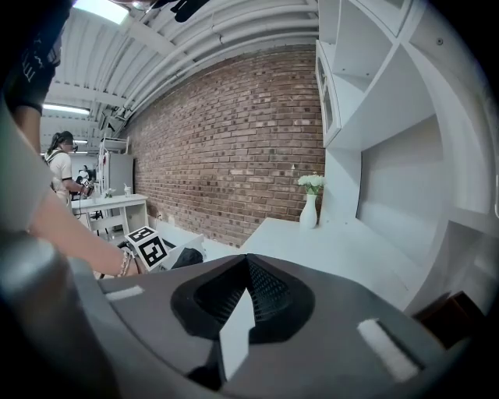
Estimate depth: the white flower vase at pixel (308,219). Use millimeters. 637 millimetres.
